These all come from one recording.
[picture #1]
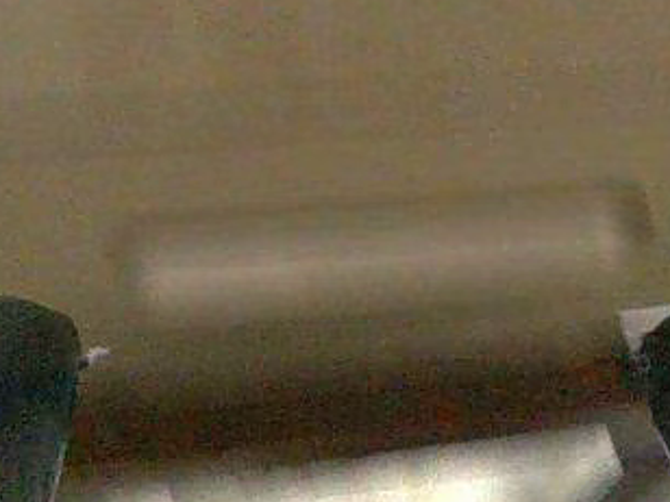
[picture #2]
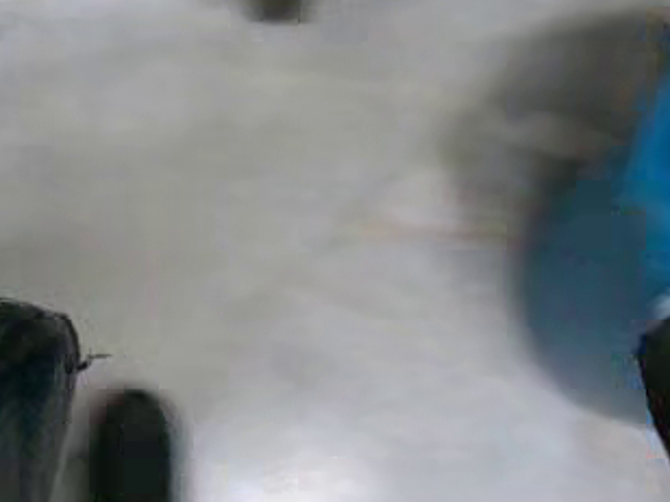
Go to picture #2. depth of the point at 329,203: 0.65 metres
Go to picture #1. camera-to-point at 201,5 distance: 0.17 metres
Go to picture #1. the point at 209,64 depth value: 0.17 metres
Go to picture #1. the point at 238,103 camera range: 0.18 metres
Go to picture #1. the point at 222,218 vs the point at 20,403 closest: the point at 20,403
